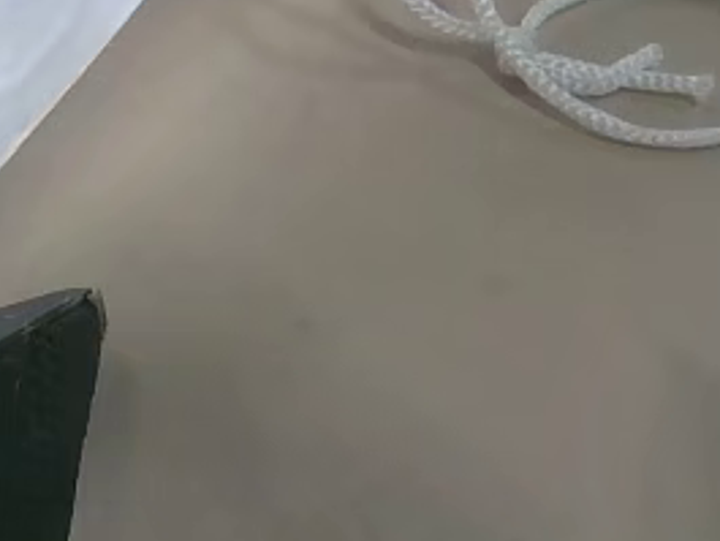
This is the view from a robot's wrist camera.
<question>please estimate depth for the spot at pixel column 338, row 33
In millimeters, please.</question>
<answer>164mm.</answer>
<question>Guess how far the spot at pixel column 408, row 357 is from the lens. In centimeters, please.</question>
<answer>13.4cm.</answer>
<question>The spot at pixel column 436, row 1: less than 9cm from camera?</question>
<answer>No.</answer>
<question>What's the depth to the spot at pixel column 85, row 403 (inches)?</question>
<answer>3.7in.</answer>
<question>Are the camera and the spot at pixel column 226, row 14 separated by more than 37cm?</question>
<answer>No.</answer>
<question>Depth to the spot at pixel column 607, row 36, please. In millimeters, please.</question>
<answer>166mm.</answer>
